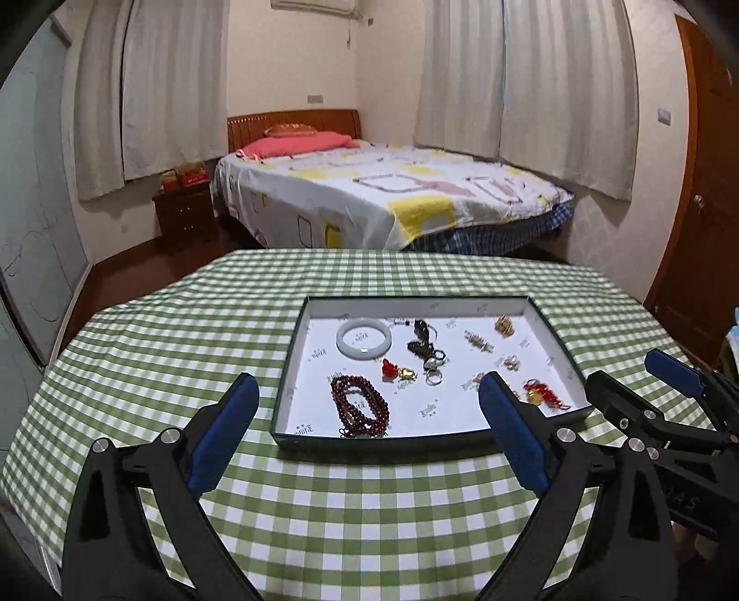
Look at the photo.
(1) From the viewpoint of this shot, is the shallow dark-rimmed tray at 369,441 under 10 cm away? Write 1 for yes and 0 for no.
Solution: 0
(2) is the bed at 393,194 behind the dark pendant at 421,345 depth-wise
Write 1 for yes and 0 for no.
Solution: 1
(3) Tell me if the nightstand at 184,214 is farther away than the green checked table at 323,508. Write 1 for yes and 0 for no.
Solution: 1
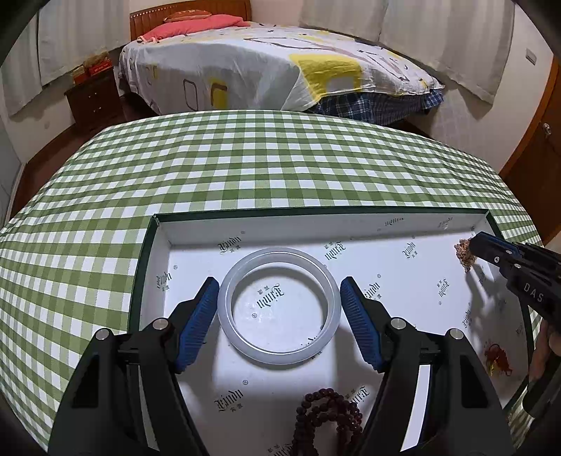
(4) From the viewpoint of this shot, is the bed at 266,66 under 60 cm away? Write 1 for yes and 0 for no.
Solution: 1
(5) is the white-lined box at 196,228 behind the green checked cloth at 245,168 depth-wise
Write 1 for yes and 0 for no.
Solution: 0
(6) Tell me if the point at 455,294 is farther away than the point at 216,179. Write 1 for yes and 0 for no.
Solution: 0
